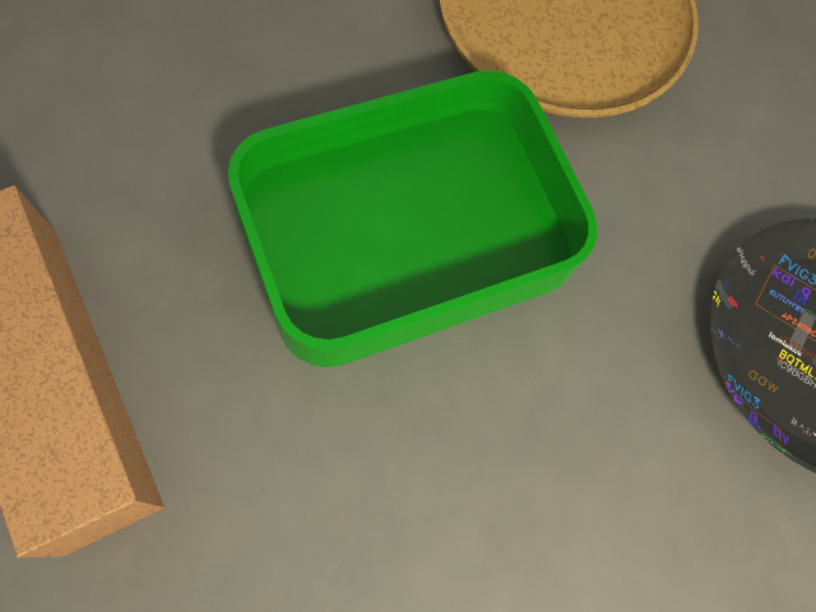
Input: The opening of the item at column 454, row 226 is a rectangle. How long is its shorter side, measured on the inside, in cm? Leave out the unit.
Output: 12.0
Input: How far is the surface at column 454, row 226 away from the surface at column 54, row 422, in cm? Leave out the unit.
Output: 23.1
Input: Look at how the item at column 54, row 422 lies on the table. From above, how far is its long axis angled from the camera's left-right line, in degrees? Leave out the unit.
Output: 63
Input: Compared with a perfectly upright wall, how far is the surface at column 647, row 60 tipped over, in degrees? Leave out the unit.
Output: 90
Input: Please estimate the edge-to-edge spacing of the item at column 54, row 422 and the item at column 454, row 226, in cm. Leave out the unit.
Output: 8.7
